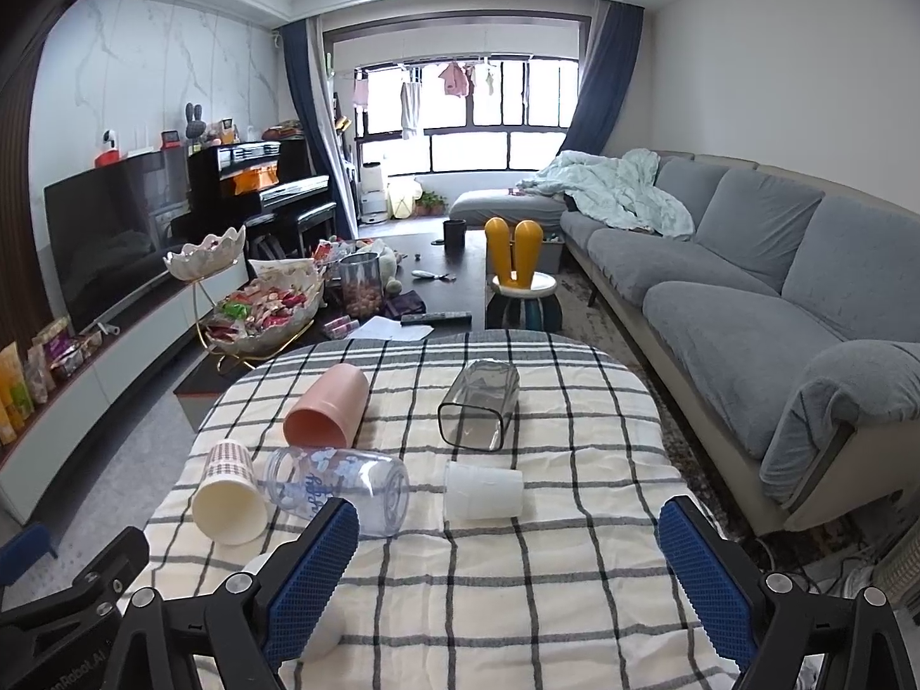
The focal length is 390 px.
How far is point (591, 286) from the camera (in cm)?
217.8
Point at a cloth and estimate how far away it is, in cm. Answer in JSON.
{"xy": [502, 642], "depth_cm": 23.3}
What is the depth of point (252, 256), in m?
1.977
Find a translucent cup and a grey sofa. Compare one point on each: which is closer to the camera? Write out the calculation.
Translucent cup: pixel (485, 491), depth ≈ 30.4 cm
Grey sofa: pixel (754, 286), depth ≈ 121.6 cm
Comparison: 30.4 < 121.6
Closer: translucent cup
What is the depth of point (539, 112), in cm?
381.9
